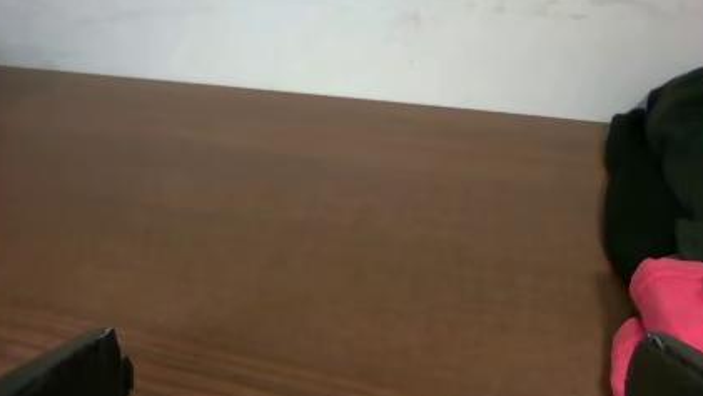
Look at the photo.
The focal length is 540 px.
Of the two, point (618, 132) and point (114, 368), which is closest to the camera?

point (114, 368)

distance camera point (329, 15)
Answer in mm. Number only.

588

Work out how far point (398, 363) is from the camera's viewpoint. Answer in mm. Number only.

311

